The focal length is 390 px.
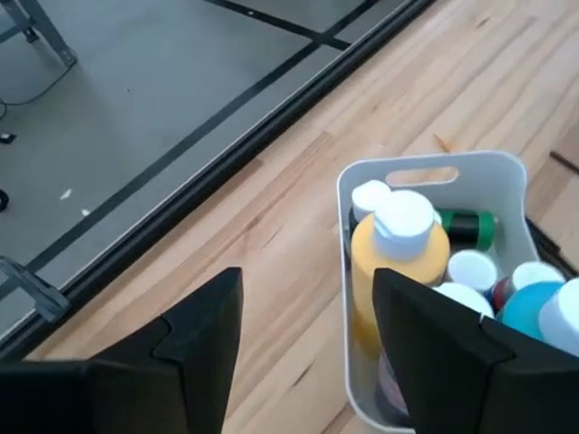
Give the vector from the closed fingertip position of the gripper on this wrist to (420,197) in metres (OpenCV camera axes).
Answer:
(0.055, -0.029, 0.076)

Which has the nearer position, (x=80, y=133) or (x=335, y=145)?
(x=335, y=145)

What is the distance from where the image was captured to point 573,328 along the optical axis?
0.145 m

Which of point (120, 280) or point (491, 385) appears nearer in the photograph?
point (491, 385)

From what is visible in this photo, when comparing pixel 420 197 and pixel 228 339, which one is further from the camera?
pixel 420 197

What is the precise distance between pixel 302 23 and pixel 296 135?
201.3 cm

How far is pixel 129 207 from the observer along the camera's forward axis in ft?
5.172

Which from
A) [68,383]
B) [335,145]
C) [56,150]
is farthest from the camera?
[56,150]

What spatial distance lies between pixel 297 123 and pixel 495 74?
0.798 feet

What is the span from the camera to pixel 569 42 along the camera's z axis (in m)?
0.486

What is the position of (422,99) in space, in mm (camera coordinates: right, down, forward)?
(157, -139, 467)

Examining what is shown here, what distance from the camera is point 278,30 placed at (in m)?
2.206

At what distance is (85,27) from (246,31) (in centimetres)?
119.6

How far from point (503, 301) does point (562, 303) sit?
8.6cm

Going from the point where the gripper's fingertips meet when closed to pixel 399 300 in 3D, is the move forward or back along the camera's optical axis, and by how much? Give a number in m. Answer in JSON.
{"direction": "back", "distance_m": 0.022}

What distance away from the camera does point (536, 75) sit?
0.462m

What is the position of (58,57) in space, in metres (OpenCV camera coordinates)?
(-1.453, -1.005, 2.385)

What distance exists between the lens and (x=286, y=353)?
0.318 meters

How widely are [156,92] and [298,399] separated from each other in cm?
203.4

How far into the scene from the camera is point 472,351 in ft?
0.204

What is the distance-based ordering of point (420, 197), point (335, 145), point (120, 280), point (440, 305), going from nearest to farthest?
1. point (440, 305)
2. point (420, 197)
3. point (120, 280)
4. point (335, 145)

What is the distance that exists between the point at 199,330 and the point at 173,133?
73.90 inches

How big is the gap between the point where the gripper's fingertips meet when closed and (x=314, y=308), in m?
0.236

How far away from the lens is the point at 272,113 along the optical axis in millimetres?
463

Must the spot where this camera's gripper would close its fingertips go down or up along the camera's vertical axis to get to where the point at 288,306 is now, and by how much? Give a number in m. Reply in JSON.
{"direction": "down", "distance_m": 0.059}

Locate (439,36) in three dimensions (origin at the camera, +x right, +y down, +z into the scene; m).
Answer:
(0.202, -0.243, 0.533)

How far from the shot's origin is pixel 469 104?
17.75 inches
